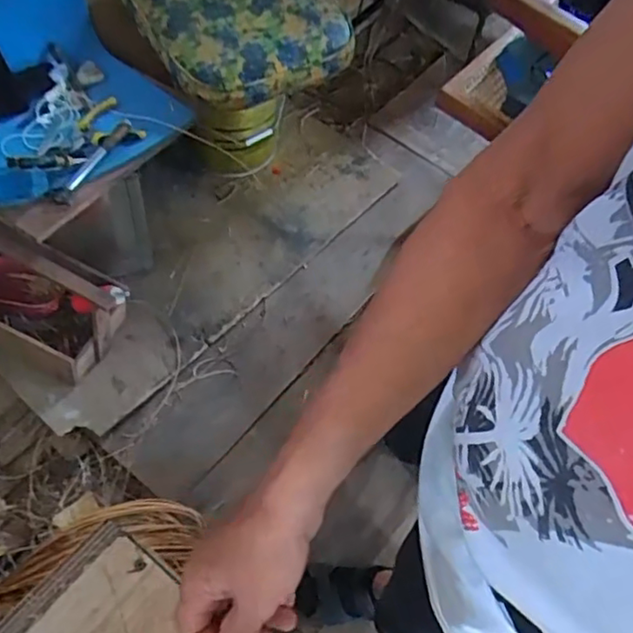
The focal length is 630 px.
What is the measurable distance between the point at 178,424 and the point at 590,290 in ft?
3.964

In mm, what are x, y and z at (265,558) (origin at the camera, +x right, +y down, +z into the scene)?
(-32, 154, 386)

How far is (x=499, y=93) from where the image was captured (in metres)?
1.328

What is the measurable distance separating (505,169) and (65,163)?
1.110m

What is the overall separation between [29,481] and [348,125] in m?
1.280

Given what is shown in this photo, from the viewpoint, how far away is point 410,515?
135.6 cm

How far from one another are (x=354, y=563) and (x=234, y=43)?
45.61 inches

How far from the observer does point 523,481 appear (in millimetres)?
332

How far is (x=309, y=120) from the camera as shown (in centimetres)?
182.6

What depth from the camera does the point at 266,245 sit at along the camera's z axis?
5.418 feet

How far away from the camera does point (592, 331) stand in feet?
0.982

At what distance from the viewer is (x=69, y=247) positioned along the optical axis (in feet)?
4.519

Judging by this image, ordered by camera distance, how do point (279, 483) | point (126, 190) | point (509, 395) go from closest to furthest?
point (509, 395) → point (279, 483) → point (126, 190)

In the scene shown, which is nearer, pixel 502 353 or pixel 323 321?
pixel 502 353

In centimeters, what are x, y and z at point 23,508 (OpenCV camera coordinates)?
(-63.6, 41.7, 132.3)

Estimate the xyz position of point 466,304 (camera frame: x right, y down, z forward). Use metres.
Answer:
(0.091, -0.006, 0.387)

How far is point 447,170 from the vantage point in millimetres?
1793

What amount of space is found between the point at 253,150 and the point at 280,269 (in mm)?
340

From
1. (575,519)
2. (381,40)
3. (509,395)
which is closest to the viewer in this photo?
(575,519)

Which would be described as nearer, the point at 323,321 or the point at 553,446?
the point at 553,446

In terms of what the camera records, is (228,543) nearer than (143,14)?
Yes

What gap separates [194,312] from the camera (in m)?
1.561

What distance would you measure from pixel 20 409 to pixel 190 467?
0.408m
